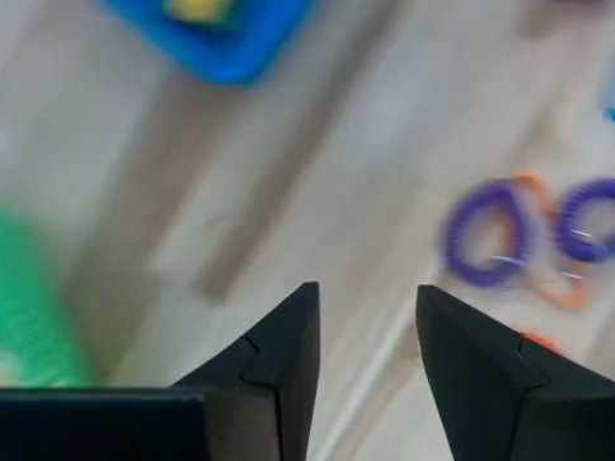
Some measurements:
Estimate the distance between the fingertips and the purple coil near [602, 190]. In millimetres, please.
174 mm
